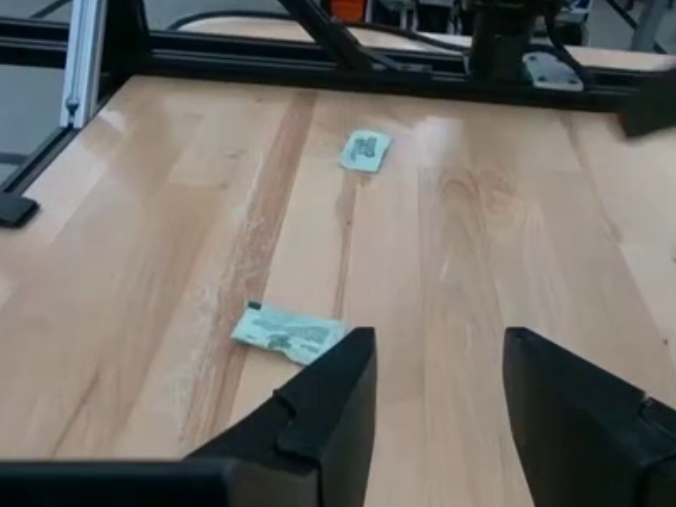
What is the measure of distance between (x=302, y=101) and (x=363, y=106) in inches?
2.30

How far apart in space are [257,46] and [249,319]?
0.357m

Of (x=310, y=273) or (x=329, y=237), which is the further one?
(x=329, y=237)

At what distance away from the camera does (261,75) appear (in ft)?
1.796

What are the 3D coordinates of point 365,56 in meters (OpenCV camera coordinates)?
(0.027, -0.189, 0.529)

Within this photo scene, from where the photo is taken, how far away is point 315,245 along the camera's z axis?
0.366 m

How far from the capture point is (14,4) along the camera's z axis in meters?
2.744

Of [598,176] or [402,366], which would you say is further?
[598,176]

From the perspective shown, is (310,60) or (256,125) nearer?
(256,125)

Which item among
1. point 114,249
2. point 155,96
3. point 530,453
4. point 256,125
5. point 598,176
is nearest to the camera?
point 530,453

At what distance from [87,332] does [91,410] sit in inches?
2.05

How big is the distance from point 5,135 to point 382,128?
207.7 cm

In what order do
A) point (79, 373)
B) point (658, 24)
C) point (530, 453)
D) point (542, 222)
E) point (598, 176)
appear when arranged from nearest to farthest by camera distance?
1. point (530, 453)
2. point (79, 373)
3. point (542, 222)
4. point (598, 176)
5. point (658, 24)

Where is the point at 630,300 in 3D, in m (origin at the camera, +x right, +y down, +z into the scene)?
(0.184, 0.029, 0.331)

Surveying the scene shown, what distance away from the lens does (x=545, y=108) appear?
534 mm

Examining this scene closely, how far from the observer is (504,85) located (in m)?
0.526

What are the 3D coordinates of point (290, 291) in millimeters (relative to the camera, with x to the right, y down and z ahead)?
(-28, 23, 334)

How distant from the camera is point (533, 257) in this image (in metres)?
0.361

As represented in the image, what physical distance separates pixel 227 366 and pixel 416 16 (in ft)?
6.464

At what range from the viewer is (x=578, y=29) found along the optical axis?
6.668 ft

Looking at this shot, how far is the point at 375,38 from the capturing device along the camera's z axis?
2.102 ft

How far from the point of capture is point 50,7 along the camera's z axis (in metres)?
2.747

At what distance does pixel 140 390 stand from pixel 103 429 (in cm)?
2.4
